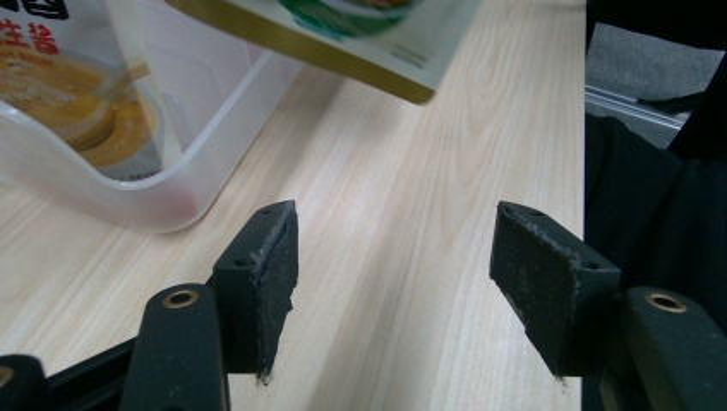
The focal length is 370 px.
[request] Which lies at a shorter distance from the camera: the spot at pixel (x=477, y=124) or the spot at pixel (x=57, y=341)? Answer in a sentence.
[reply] The spot at pixel (x=57, y=341) is the nearer one.
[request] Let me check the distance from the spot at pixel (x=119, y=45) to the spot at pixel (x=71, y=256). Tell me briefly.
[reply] roughly 11.2 cm
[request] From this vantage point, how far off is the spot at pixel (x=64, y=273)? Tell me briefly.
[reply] Roughly 16.9 cm from the viewpoint.
